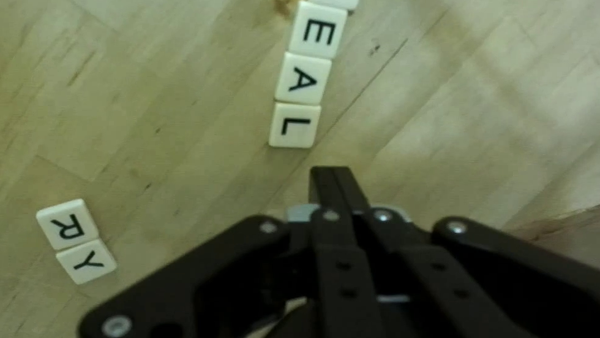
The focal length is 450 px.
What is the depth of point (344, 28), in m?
0.17
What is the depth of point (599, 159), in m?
0.23
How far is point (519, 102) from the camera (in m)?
0.20
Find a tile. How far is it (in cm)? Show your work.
Location: (65, 219)
Endpoints: (43, 231), (91, 217)
Span in pixels = sqrt((91 - 43)^2 + (231 - 217)^2) = 50 px
Real span ≈ 2.0 cm
Depth = focal length * real span / span in pixels = 450 * 2.0 / 50 = 18.0 cm
